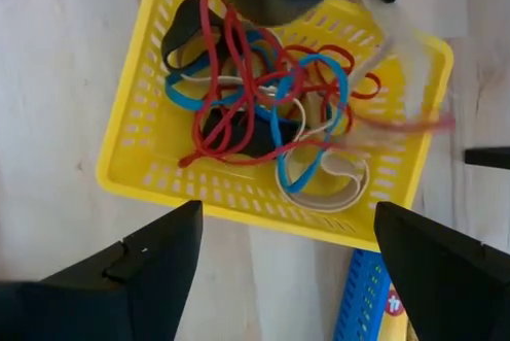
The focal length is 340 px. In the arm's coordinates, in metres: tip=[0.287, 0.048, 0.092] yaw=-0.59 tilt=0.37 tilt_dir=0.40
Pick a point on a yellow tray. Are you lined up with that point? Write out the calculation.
Yellow tray: pixel (135, 125)
Spot straight below the gripper: (243, 178)
Error right in the image: about -0.057 m
Error up in the image: about 0.030 m
Image right, in the arm's axes = (cos(yaw), sin(yaw)) = (cos(-0.59), sin(-0.59)) = (0.831, -0.556)
Image up, in the arm's axes = (-sin(yaw), cos(yaw)) = (0.556, 0.831)
Move = error right * image right + error up * image up = -0.057 * (0.831, -0.556) + 0.030 * (0.556, 0.831) = (-0.031, 0.057) m
New position = tip + move = (0.287, 0.048) + (-0.031, 0.057) = (0.256, 0.105) m
Length of the move = sqrt((-0.031)^2 + 0.057^2) = 0.065 m
Lined up (within 0.02 m)? 0.065 >= 0.02, so no
